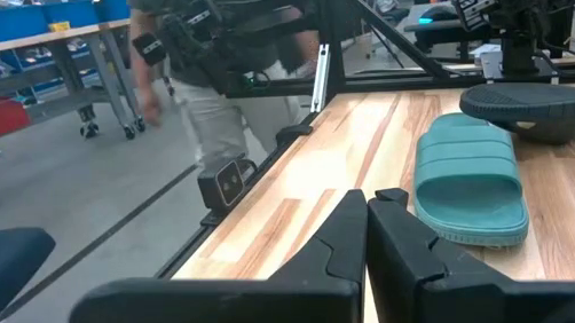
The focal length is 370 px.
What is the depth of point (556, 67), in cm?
68.6
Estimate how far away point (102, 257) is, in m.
1.847
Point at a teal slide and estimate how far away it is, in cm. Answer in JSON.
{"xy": [469, 199], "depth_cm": 34.5}
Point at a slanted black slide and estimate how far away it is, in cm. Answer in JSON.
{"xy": [540, 110], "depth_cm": 42.4}
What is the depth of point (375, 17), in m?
0.736
